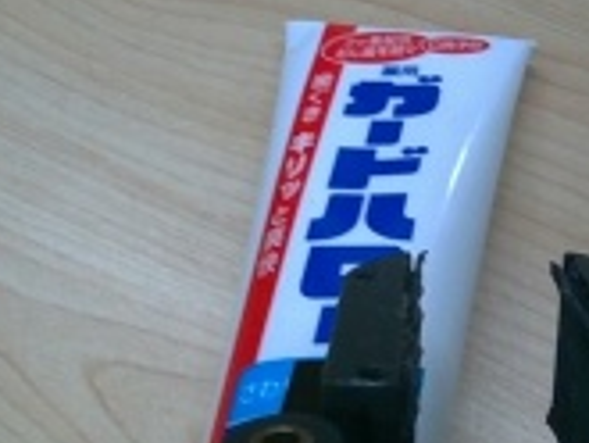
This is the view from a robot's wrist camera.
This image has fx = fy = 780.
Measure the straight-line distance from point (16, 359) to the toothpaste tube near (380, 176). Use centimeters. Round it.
The vector from point (16, 359) to the toothpaste tube near (380, 176) has a length of 9 centimeters.

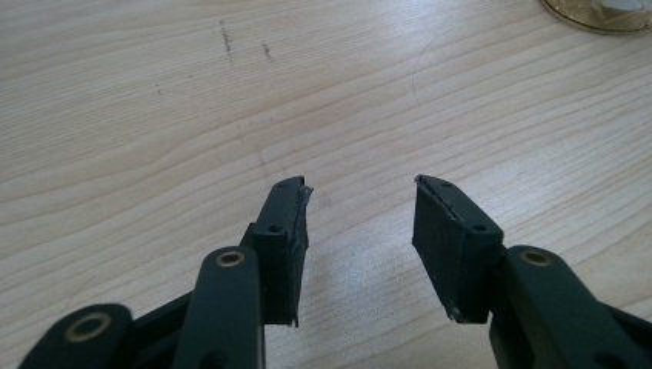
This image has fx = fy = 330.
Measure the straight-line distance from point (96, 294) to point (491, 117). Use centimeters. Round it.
The vector from point (96, 294) to point (491, 117) has a length of 19 centimeters.

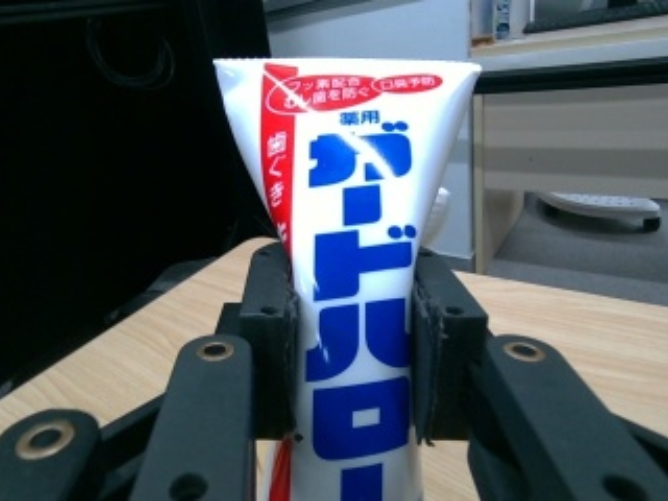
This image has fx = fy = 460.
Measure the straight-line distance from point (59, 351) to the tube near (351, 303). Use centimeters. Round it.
The vector from point (59, 351) to the tube near (351, 303) has a length of 145 centimeters.

